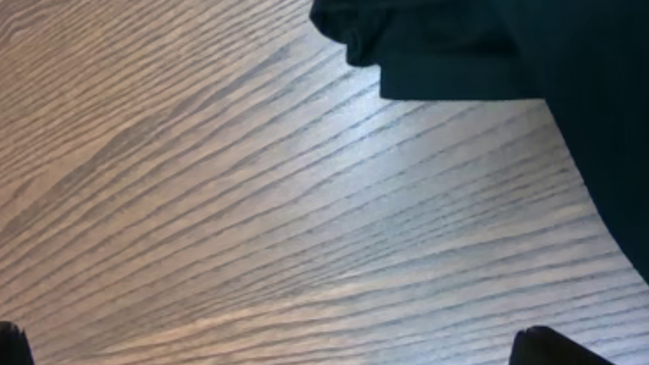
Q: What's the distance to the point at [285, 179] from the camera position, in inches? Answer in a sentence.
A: The point at [285, 179] is at a depth of 11.7 inches.
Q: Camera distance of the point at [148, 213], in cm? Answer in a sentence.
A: The estimated depth of the point at [148, 213] from the camera is 32.6 centimetres.
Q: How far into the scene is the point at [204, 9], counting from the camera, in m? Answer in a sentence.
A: The estimated depth of the point at [204, 9] from the camera is 0.284 metres.
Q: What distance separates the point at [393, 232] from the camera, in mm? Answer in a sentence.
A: The z-distance from the camera to the point at [393, 232] is 289 millimetres.
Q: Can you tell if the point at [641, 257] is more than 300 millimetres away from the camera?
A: No.
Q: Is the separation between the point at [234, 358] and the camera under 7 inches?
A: No.
